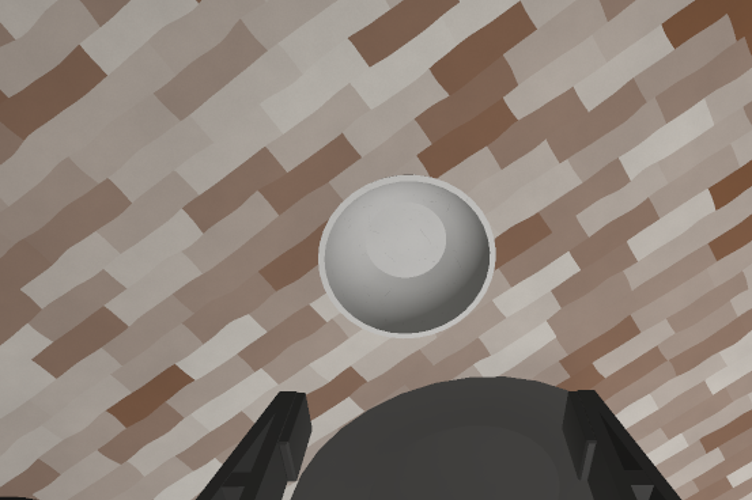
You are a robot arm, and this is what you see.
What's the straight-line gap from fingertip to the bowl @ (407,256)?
Roughly 0.133 meters
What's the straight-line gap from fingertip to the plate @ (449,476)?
Roughly 0.224 meters
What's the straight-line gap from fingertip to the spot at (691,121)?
Roughly 0.219 meters
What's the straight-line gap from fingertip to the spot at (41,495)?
Roughly 0.321 meters
